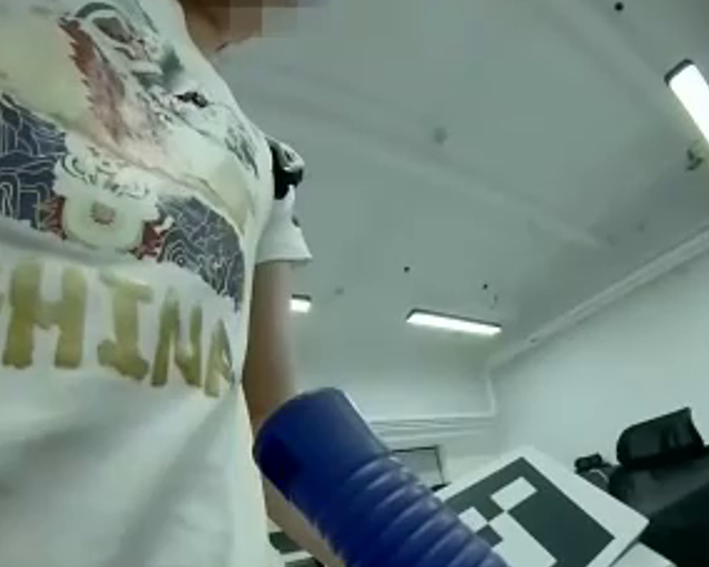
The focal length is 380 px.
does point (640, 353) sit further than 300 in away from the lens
nope
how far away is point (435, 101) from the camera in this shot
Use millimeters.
2925 mm.
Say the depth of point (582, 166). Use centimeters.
I'd estimate 321.1 cm.
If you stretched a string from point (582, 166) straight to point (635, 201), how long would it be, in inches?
33.9 in
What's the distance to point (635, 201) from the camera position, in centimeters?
The depth is 339.3 cm.
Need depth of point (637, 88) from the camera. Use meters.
Around 2.519 m.
